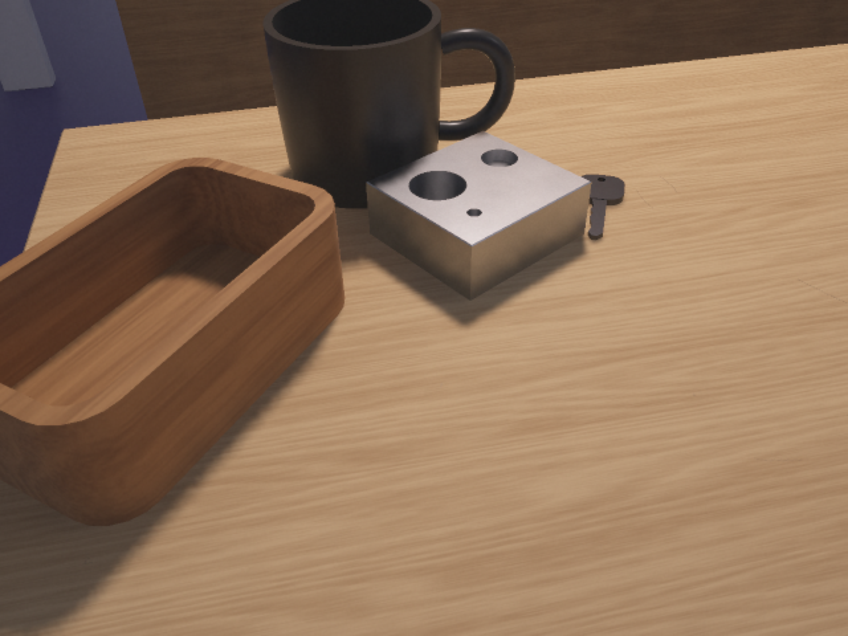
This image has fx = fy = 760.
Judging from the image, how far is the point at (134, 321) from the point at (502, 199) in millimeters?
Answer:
Around 155 millimetres
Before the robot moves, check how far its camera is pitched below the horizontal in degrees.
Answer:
Around 40°
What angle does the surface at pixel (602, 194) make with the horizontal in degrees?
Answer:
Around 2°
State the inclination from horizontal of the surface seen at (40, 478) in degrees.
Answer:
Around 90°
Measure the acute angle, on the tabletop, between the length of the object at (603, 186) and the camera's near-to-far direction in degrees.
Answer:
Around 15°
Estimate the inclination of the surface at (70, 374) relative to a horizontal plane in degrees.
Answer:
Around 0°
